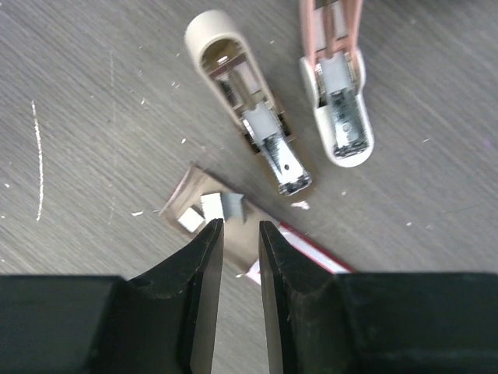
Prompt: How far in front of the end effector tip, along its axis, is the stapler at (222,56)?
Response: Estimated 0.035 m.

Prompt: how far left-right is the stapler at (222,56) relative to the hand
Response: Roughly 0.007 m left for the stapler at (222,56).

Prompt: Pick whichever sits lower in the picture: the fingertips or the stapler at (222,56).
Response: The fingertips are lower in the picture.

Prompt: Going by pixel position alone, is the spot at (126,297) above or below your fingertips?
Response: In the photo, the spot at (126,297) is below the fingertips.

